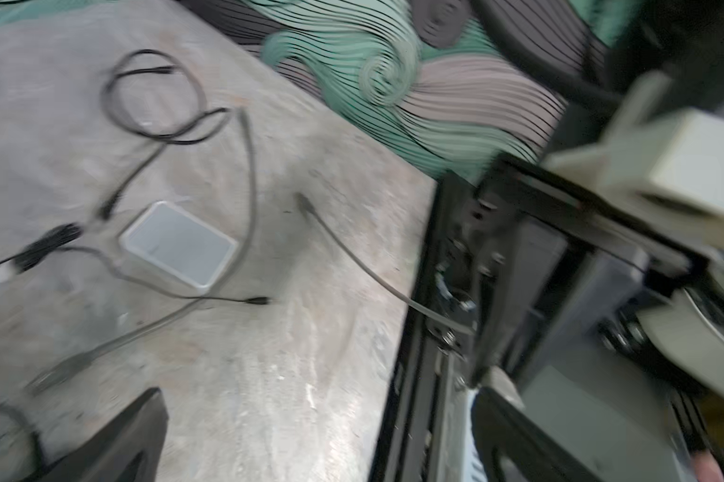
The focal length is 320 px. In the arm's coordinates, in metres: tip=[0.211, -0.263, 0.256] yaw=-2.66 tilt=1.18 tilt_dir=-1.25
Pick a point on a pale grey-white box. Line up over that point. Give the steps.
Pale grey-white box: at (178, 244)
Where the gripper would land: (211, 466)
Error right in the image: about -0.075 m
Error up in the image: about 0.185 m
Image right, in the arm's axes = (cos(yaw), sin(yaw)) = (cos(-2.66), sin(-2.66)) = (-0.886, -0.463)
Image up, in the arm's axes = (-sin(yaw), cos(yaw)) = (0.463, -0.886)
Move = error right * image right + error up * image up = -0.075 * (-0.886, -0.463) + 0.185 * (0.463, -0.886) = (0.152, -0.129) m
Goal = tip + move = (0.211, -0.263) + (0.152, -0.129) = (0.363, -0.392) m
Length of the move = sqrt(0.152^2 + (-0.129)^2) = 0.199 m
Already lined up (within 0.02 m)? 0.199 >= 0.02, so no
